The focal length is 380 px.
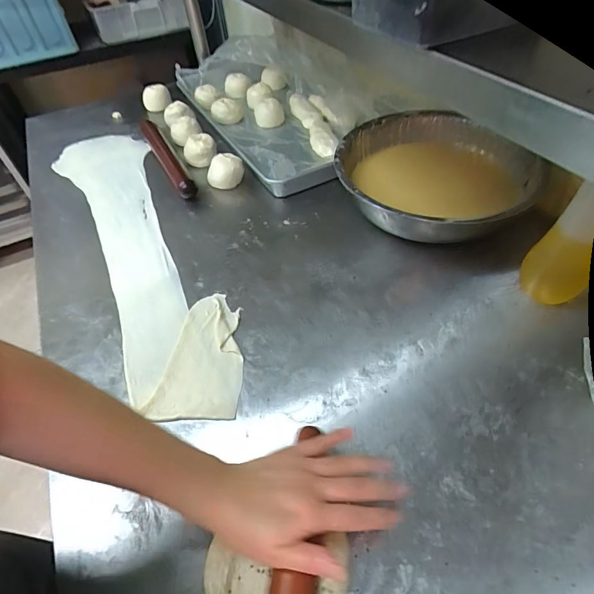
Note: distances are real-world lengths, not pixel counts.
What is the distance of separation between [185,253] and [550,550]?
59.4cm

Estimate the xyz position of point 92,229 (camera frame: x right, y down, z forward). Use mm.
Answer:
(-385, -127, 718)

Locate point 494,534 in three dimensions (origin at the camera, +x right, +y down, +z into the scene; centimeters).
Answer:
(18.8, 22.6, 36.2)

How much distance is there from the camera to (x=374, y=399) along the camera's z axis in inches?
17.72

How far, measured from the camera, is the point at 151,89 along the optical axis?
1.002m

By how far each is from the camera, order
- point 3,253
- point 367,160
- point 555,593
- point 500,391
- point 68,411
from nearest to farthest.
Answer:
point 68,411 → point 555,593 → point 500,391 → point 367,160 → point 3,253

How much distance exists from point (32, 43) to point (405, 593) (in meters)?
2.217

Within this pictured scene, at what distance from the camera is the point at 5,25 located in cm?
154.1

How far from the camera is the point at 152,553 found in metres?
0.367

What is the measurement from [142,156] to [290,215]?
16.92 inches

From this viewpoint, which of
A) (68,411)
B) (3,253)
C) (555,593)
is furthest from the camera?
(3,253)

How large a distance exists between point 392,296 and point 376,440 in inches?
8.64

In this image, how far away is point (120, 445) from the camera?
304mm

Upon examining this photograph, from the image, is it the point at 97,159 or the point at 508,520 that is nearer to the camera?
the point at 508,520

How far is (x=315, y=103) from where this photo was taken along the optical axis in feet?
2.998

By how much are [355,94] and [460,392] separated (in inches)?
24.90

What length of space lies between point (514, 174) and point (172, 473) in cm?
66.1

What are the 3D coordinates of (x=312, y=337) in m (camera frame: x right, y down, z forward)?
(0.021, 0.055, 0.519)

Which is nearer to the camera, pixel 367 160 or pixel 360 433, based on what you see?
pixel 360 433

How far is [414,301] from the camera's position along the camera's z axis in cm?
54.9

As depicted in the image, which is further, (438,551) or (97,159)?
(97,159)

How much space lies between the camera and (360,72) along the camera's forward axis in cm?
70.4

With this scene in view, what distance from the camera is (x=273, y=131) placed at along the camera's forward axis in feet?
2.904
